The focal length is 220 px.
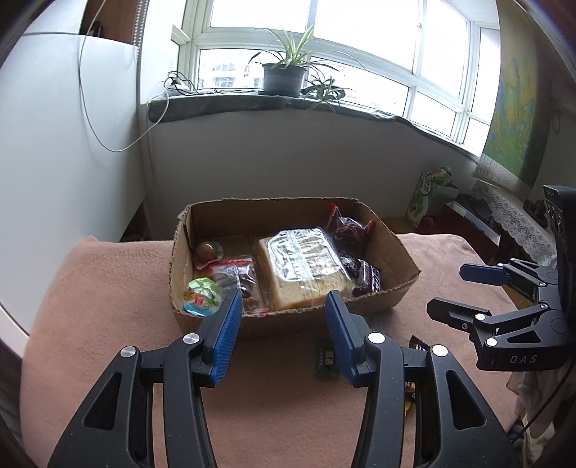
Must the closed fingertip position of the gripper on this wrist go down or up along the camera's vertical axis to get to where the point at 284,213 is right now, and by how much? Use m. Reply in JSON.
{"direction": "up", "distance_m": 0.073}

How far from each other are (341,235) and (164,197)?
643 millimetres

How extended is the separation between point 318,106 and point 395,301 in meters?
0.613

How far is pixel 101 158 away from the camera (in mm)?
350

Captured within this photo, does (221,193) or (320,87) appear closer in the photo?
(320,87)

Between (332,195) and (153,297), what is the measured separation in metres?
0.723

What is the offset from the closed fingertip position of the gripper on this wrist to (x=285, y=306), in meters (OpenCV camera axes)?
(0.002, 0.029, 0.077)

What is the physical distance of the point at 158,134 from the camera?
54.9 centimetres

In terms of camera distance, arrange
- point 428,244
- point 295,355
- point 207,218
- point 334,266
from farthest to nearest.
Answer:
point 428,244 → point 207,218 → point 334,266 → point 295,355

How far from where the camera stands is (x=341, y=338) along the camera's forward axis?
82 mm

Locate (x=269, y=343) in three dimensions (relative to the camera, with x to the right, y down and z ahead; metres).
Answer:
(-0.015, 0.104, 0.205)

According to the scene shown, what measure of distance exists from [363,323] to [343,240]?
23.1 centimetres

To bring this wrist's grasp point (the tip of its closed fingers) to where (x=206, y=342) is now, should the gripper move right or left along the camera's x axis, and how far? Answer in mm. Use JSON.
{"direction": "left", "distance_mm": 30}

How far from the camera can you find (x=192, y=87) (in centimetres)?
78.3

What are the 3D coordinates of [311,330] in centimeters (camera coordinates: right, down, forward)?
(2.9, 9.6, 22.1)

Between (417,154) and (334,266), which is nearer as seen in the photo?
(334,266)

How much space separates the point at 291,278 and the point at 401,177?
83.8 centimetres

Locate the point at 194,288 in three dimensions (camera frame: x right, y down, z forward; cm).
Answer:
(-9.3, 5.1, 21.3)

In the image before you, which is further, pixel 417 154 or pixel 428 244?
pixel 417 154

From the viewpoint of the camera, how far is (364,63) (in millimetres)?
1074

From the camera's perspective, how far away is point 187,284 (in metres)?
0.218

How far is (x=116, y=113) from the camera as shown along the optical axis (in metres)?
0.370

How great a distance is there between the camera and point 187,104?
0.516 metres

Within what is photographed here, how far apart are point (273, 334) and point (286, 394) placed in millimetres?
63

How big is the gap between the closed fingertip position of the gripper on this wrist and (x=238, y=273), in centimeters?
10.7

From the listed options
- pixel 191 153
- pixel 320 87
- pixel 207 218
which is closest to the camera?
pixel 207 218

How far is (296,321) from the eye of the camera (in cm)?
18.7
